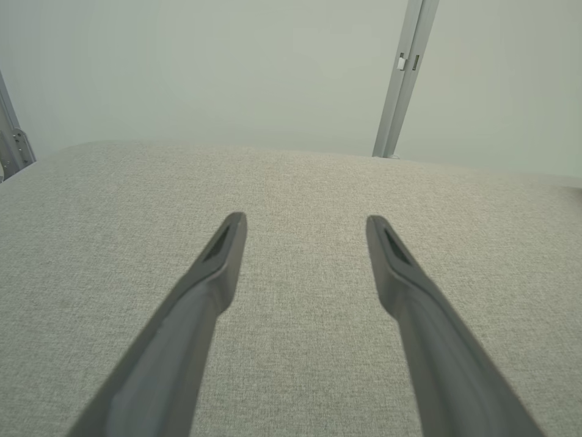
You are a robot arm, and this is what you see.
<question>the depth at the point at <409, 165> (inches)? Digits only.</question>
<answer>18.7</answer>
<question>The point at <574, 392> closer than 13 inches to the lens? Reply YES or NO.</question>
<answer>YES</answer>
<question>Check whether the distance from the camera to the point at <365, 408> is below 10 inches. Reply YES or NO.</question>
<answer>YES</answer>
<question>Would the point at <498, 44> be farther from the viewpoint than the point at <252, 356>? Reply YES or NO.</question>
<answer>YES</answer>
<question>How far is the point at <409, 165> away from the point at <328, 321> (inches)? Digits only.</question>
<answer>13.5</answer>
